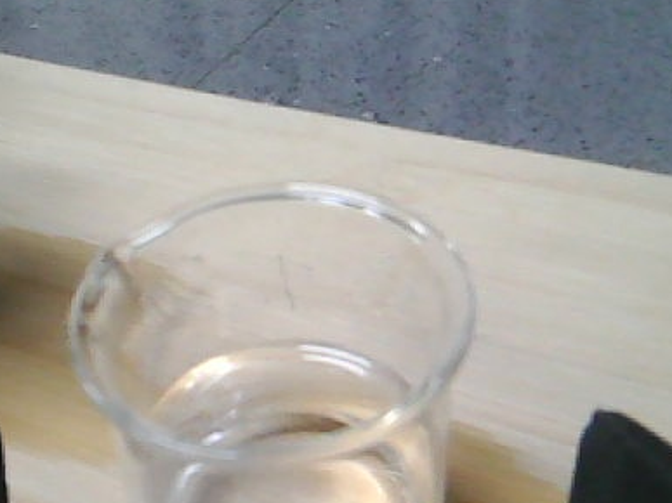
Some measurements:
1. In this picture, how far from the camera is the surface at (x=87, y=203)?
22.4 cm.
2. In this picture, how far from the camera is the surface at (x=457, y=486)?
15.2 cm.
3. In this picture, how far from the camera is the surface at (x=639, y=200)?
21.8 cm.
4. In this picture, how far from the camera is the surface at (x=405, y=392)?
16.1 cm.
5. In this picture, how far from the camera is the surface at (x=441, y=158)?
23.6 cm.
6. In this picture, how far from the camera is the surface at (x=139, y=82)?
27.9 cm.
